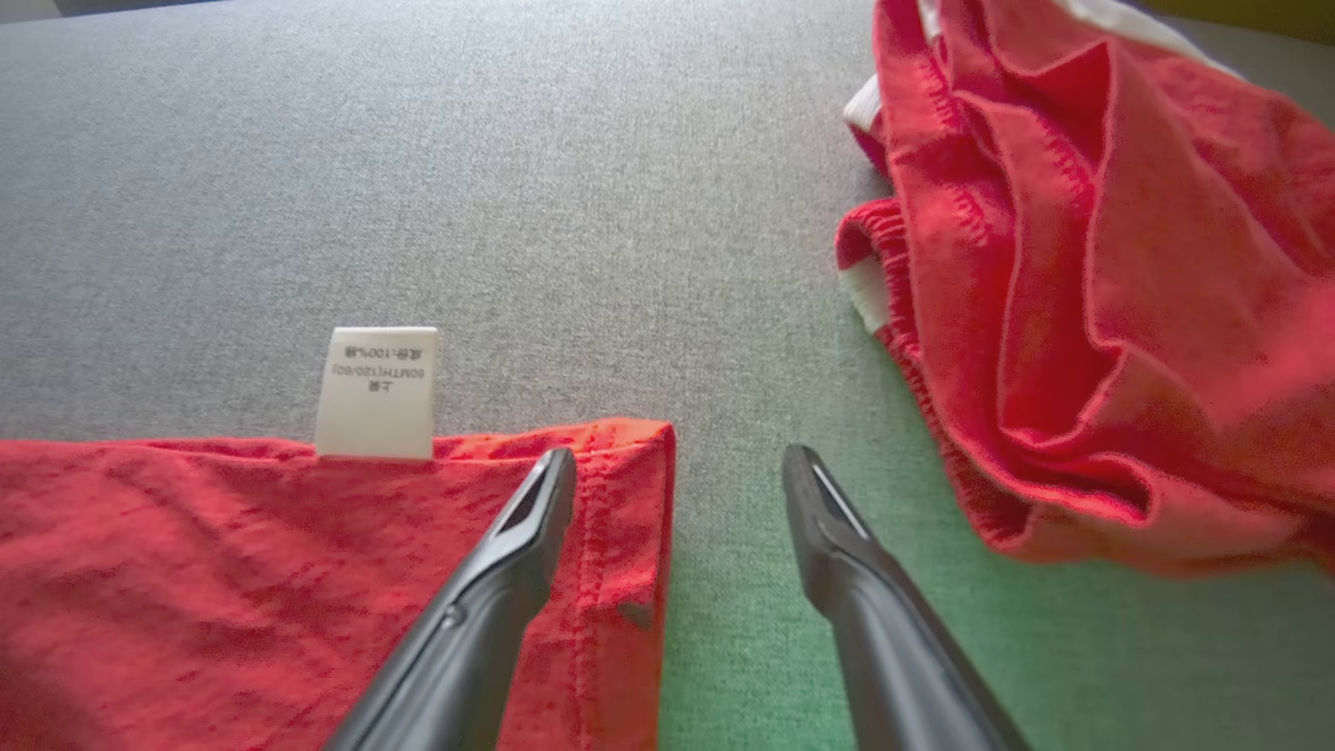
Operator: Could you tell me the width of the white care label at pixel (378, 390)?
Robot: Around 3.0 centimetres across.
